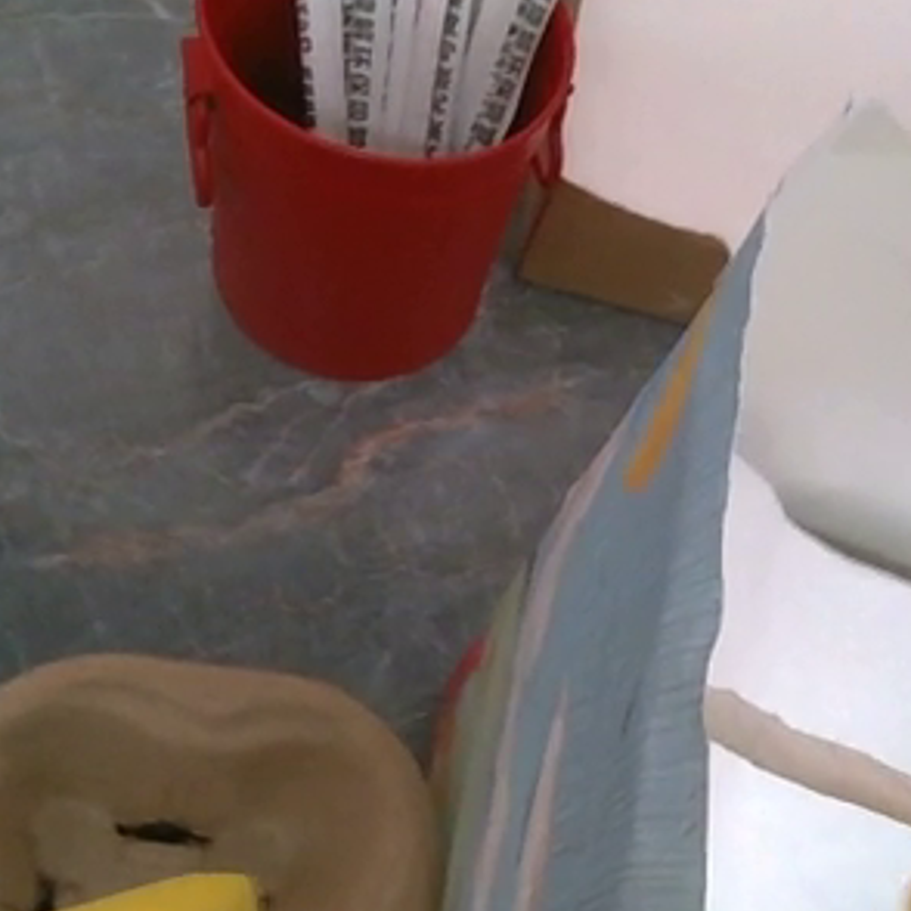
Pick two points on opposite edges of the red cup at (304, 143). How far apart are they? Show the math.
True size ≈ 9.1 cm
Edge pixels: (186, 102), (511, 215)
Size in pixels = sqrt((511 - 186)^2 + (215 - 102)^2) = 344 px
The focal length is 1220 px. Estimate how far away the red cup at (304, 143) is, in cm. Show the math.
Distance = focal length * true size / size in pixels = 1220 * 9.1 / 344 = 32.3 cm
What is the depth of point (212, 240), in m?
0.383
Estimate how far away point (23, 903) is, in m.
0.256
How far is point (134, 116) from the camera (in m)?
0.419
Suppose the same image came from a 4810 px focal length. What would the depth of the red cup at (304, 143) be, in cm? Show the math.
Distance = focal length * true size / size in pixels = 4810 * 9.1 / 344 = 127.2 cm
